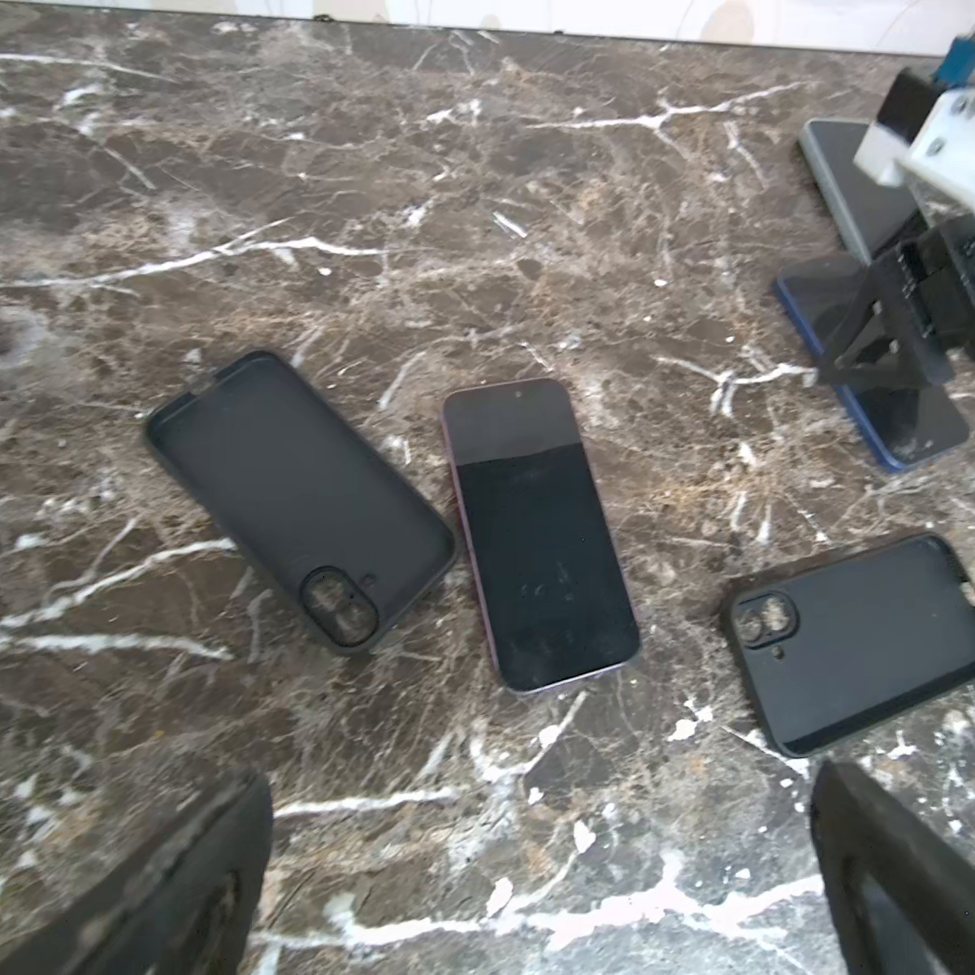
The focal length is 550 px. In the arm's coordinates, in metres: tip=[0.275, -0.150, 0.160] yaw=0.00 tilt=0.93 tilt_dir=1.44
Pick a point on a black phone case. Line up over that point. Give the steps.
Black phone case: at (315, 505)
Where the gripper would land: (475, 785)
Gap right in the picture ≈ -0.082 m
Gap up in the picture ≈ 0.112 m
Picture right, in the arm's axes = (cos(yaw), sin(yaw)) = (cos(0.00), sin(0.00)) = (1.000, 0.000)
Picture up, in the arm's axes = (-sin(yaw), cos(yaw)) = (0.000, 1.000)
Move = gap right * picture right + gap up * picture up = -0.082 * (1.000, 0.000) + 0.112 * (0.000, 1.000) = (-0.082, 0.112) m
Goal = tip + move = (0.275, -0.150) + (-0.082, 0.112) = (0.193, -0.038) m
Distance to move = sqrt((-0.082)^2 + 0.112^2) = 0.139 m
Lined up already (within 0.02 m)? 0.139 >= 0.02, so no
